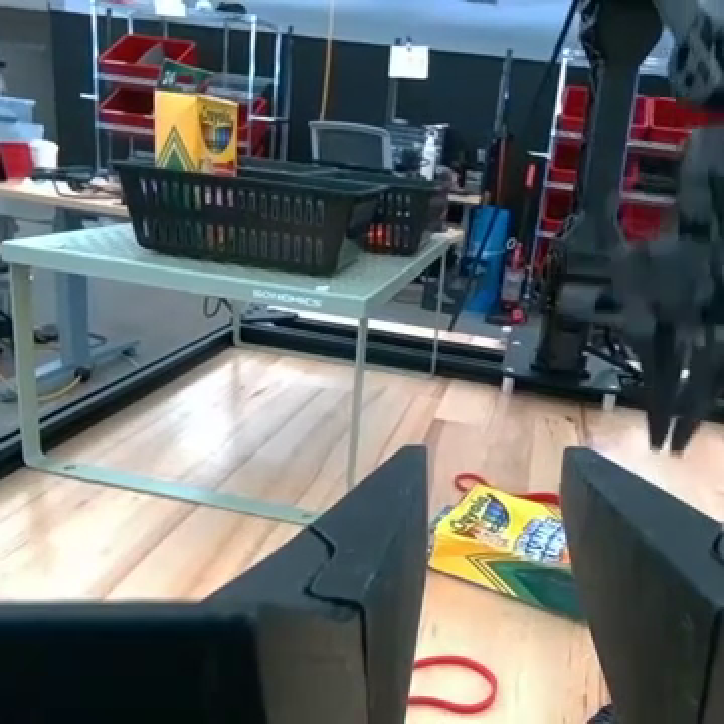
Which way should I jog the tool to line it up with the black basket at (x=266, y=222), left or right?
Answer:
Left.
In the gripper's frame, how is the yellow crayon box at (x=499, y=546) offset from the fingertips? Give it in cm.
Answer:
2.4 cm right; 17.0 cm down; 22.2 cm forward.
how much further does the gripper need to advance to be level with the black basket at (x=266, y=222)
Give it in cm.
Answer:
30.3 cm.
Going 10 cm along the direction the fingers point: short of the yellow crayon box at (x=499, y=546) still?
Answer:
Yes.
